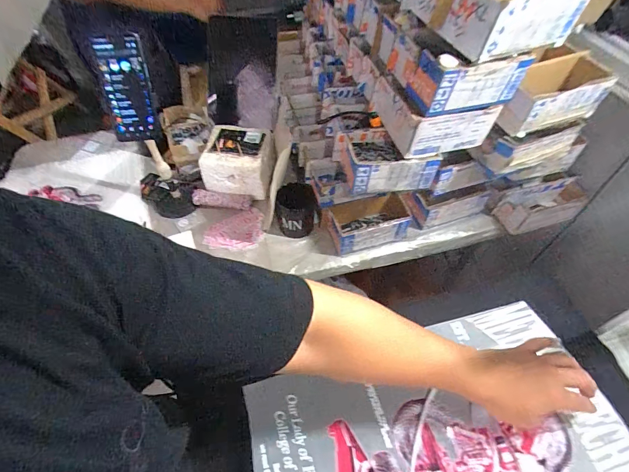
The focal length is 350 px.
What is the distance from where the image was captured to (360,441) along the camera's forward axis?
1.442 ft

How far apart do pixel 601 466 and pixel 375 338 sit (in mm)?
342

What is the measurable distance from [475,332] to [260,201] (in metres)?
0.55

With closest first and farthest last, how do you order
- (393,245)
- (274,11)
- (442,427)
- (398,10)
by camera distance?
(442,427) → (398,10) → (393,245) → (274,11)

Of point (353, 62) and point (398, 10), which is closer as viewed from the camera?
point (398, 10)

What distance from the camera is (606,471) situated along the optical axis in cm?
42.6

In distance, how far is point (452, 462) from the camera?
42.8cm

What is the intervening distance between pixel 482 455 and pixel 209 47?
1393 mm

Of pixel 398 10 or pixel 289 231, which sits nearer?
pixel 398 10

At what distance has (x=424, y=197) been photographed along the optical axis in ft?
2.70

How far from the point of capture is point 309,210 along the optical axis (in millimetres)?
742

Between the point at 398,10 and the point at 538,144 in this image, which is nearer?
the point at 398,10

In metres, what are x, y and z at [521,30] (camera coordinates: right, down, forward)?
(0.263, -0.262, 0.452)

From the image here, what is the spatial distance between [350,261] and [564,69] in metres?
0.52

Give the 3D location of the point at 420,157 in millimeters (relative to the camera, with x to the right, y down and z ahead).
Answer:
(181, -135, 604)

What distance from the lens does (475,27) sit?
450 mm

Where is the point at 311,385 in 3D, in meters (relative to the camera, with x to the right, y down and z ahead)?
(-0.005, 0.201, 0.477)

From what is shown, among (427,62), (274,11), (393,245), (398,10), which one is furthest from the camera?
(274,11)

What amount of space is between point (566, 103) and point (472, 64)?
233 millimetres

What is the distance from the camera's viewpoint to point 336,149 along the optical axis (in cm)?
67.9

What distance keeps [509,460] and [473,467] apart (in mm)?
45

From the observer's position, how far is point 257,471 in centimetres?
41.8

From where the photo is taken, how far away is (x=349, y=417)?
456 millimetres
